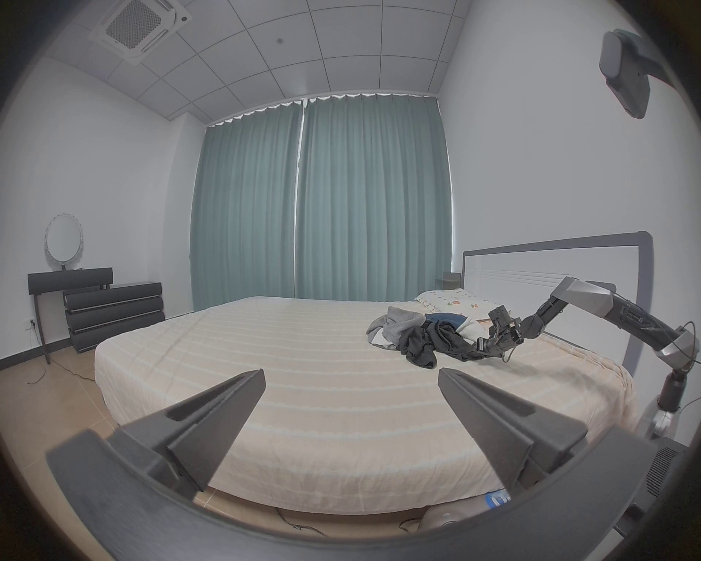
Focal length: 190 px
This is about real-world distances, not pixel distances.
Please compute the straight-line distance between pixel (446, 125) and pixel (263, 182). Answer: 2.23 metres
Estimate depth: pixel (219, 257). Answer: 2.11 metres
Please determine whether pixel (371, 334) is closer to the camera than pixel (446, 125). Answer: yes
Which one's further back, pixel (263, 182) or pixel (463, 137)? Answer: pixel (263, 182)
